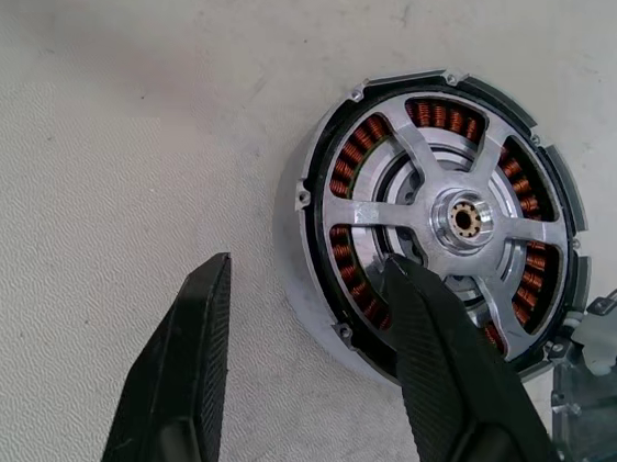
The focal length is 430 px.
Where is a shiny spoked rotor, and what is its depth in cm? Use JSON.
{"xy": [427, 169], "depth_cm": 11.0}
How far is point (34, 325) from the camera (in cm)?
12.1
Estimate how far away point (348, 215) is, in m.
0.111
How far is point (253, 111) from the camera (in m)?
0.149
